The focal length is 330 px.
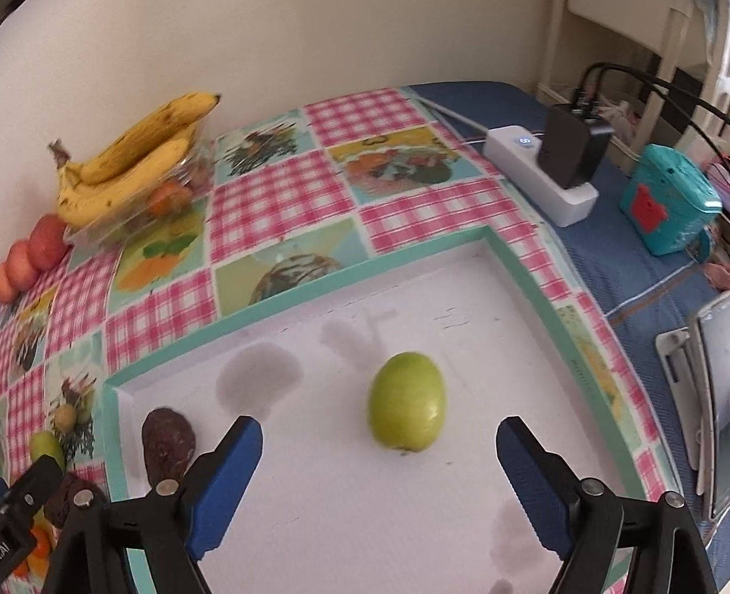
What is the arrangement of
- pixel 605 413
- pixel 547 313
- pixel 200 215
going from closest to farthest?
pixel 605 413, pixel 547 313, pixel 200 215

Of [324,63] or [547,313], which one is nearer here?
[547,313]

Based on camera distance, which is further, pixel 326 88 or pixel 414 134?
pixel 326 88

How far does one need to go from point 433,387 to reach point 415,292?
0.081m

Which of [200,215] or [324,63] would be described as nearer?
[200,215]

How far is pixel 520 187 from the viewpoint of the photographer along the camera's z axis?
26.1cm

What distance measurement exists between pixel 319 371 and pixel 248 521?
4.01 inches

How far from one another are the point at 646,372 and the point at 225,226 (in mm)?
357

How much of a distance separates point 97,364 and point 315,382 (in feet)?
0.692

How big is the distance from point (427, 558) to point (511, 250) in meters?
0.186

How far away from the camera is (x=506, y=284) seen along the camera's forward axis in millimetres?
203

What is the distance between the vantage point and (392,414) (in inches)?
5.52

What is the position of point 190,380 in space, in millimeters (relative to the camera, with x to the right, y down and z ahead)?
(-121, 54, 195)

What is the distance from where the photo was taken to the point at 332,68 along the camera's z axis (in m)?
0.355

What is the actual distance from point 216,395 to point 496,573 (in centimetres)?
20.1

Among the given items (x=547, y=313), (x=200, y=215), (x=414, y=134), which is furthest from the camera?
(x=414, y=134)

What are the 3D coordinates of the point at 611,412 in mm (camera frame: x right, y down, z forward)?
(133, 58, 130)

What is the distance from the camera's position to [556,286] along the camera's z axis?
20.8 centimetres

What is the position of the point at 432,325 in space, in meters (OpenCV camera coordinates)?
(0.042, 0.017, 0.199)

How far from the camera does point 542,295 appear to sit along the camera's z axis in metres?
0.171

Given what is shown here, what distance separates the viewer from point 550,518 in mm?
59

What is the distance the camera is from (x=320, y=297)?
0.200m

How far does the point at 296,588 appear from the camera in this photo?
123 mm
